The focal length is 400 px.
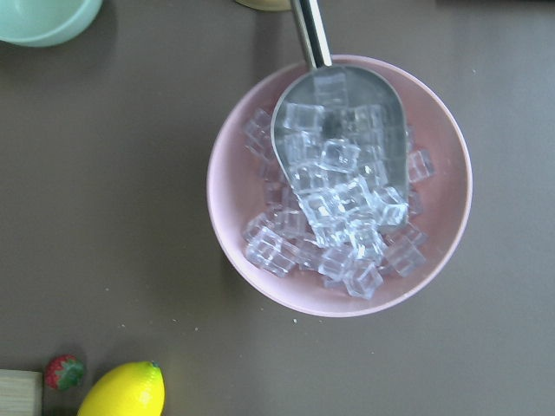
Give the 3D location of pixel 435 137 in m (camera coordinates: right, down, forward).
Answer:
(0.127, -0.056, 0.325)

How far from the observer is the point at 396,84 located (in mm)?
309

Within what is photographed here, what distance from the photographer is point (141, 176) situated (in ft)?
1.309

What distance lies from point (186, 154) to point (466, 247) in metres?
0.294

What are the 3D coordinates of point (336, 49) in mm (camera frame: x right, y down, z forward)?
(58, -155, 397)

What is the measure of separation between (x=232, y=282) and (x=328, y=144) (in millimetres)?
176

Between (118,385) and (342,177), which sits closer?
(342,177)

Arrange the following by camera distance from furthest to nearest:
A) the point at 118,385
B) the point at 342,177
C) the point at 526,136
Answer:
1. the point at 526,136
2. the point at 118,385
3. the point at 342,177

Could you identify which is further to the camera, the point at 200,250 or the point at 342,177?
the point at 200,250

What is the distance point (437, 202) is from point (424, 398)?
206 mm

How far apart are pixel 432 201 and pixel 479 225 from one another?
0.090 meters

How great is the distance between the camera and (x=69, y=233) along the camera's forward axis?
400 millimetres

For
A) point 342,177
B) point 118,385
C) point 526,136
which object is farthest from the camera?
point 526,136

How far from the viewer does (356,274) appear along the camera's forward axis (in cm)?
32.2

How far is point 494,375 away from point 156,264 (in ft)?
1.168

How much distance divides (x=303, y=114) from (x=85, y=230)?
0.249 meters

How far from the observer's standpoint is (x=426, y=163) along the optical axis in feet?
1.121

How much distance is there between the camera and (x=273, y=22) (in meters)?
0.397

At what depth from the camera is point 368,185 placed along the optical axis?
12.19 inches

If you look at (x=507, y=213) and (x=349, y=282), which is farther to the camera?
(x=507, y=213)

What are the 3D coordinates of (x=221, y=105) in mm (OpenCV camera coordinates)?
(-57, -101, 398)

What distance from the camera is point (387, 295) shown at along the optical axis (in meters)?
0.315

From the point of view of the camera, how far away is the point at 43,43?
354 millimetres
